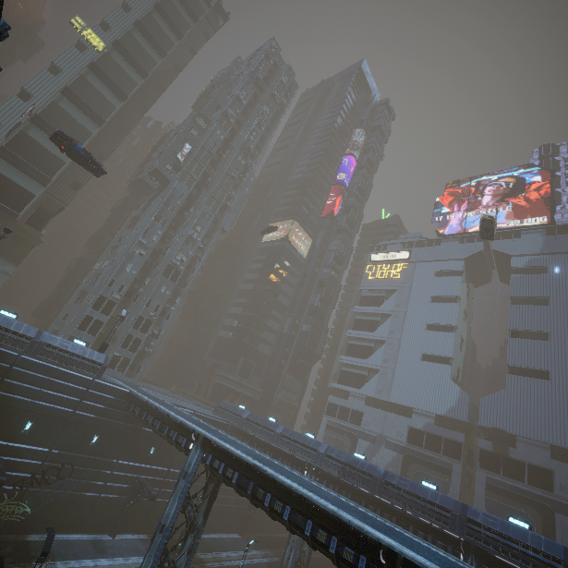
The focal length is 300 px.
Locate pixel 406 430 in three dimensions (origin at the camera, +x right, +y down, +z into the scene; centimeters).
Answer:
(2024, 2421, 4936)

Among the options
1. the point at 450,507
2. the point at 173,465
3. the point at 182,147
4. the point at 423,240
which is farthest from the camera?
the point at 423,240

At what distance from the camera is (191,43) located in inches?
2220

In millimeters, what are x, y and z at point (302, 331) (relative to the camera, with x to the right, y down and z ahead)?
(4138, 10653, 67392)

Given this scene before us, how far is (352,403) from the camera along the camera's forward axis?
187 ft

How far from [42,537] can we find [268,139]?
6941 centimetres

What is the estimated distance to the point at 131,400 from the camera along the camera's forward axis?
29340 mm

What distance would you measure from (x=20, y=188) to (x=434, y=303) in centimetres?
6741

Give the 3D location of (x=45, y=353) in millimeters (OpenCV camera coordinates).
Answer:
(-20015, 5793, 24712)

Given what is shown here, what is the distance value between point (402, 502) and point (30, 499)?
97.5 ft

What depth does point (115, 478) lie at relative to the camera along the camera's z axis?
2826 centimetres

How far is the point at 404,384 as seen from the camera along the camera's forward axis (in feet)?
175

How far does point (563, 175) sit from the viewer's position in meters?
78.5

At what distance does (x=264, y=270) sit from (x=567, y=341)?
53.0 m

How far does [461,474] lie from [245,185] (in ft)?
200

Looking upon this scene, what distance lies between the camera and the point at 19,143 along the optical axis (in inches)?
1412

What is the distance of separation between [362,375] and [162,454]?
39.9m

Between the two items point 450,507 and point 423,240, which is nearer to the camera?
point 450,507

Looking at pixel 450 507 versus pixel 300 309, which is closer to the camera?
pixel 450 507

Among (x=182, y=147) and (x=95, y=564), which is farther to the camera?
(x=182, y=147)

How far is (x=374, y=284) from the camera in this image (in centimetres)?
6863

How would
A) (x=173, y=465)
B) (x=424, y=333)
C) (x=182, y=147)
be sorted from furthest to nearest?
(x=424, y=333) → (x=182, y=147) → (x=173, y=465)

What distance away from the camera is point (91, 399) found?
26804 millimetres
